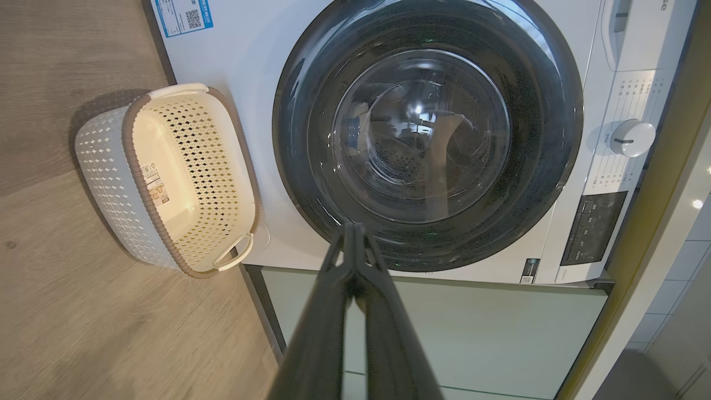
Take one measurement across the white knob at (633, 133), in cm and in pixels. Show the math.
Physical span: about 5.3 cm
Edges: (626, 156), (638, 120)
Span in the image = sqrt((638 - 626)^2 + (156 - 120)^2) = 38 px
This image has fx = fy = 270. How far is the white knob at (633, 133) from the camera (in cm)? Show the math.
Distance from the camera = focal length * physical span / span in the image = 270 * 5.3 / 38 = 37.7 cm
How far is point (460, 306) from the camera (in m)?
0.579
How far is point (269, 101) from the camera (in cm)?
48.1
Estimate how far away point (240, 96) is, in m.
0.490
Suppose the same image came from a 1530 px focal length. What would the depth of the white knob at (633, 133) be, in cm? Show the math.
Distance from the camera = focal length * physical span / span in the image = 1530 * 5.3 / 38 = 213.4 cm
